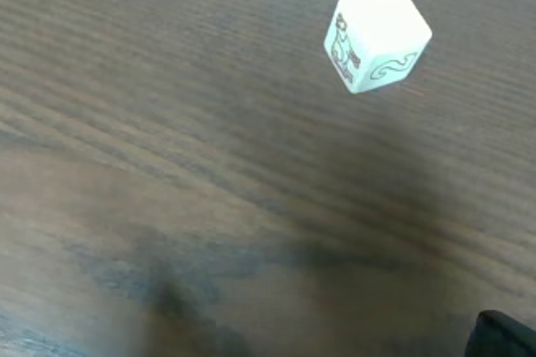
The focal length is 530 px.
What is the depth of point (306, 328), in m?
0.186
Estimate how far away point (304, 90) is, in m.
0.230
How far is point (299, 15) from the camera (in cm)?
24.8
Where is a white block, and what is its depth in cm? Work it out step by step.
Pixel: (380, 34)
Opposite edges: (331, 60), (418, 13)
Size in pixels = √((418 − 331)² + (60 − 13)²) = 99 px
Real size ≈ 4.0 cm
Depth = focal length × real size / size in pixels = 530 × 4.0 / 99 = 21.4 cm
